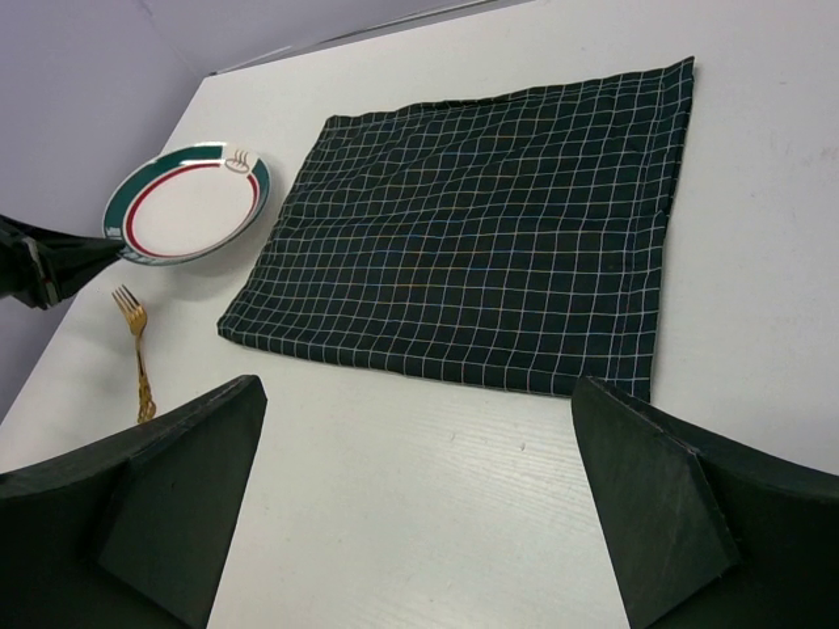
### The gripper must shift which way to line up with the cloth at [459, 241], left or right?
right

